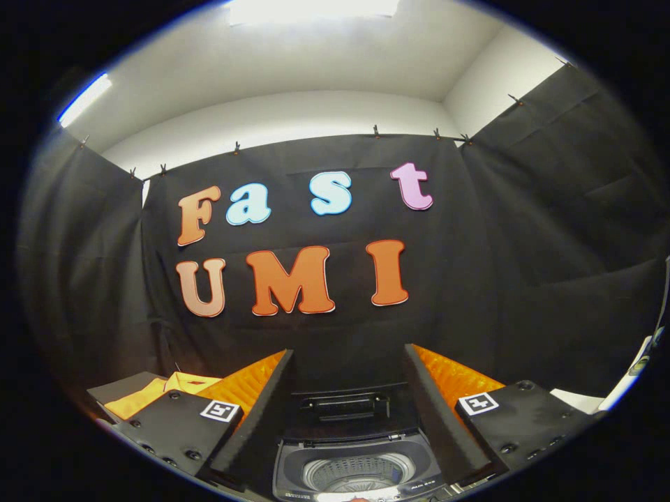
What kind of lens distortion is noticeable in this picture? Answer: The picture has a fisheye look, with curved lines and dark rounded corners.
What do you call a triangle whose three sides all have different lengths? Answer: It is called a scalene triangle.
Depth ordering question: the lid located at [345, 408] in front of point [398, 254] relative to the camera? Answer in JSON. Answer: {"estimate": true}
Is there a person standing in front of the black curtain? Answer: No, nobody is there.
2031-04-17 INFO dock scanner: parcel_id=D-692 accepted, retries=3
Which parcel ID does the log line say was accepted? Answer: D-692
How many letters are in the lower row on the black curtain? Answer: There are three letters in the lower row.
